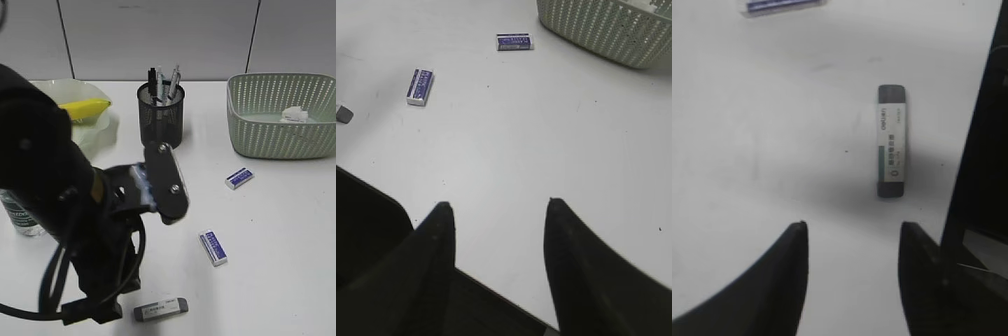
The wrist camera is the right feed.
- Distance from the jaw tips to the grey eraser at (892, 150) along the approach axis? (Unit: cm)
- It's 9cm.
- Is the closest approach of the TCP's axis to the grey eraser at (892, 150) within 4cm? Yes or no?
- yes
